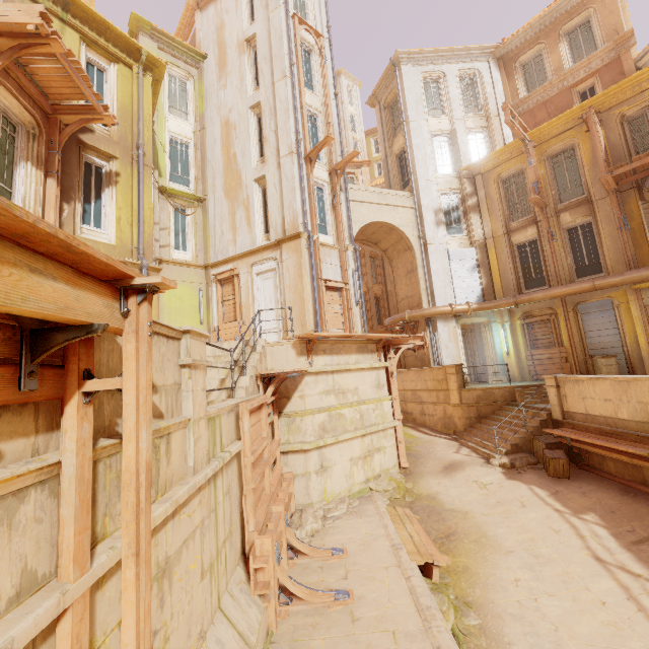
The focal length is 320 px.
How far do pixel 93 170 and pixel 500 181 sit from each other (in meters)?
19.2

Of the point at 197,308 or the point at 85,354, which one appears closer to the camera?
the point at 85,354

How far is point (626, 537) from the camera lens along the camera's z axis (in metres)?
7.25

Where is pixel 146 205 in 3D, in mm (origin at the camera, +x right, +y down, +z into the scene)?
(-6393, -4280, 11656)

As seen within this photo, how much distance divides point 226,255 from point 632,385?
15.6 m

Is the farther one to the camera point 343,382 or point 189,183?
point 189,183

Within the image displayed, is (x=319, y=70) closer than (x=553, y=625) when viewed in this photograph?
No

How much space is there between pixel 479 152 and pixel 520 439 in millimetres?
16800

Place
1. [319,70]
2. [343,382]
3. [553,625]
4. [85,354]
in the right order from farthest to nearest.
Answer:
1. [319,70]
2. [343,382]
3. [553,625]
4. [85,354]

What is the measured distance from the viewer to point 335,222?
609 inches

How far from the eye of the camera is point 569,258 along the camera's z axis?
1566 cm

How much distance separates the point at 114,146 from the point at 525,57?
22956 millimetres

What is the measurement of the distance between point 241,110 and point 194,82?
14.2 feet

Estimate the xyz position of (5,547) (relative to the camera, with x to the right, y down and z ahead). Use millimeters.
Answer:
(-1535, 1071, 1562)

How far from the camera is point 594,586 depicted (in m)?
6.28

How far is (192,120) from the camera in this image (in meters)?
17.5

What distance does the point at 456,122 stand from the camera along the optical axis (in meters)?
19.5

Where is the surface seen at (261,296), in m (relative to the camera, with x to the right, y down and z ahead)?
(-2.84, -1.25, 14.52)

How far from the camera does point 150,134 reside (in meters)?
12.3

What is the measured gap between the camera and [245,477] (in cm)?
551

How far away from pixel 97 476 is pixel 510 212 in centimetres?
2070

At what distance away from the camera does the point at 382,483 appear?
10562 mm

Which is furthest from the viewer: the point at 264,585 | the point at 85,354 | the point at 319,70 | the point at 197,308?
the point at 319,70
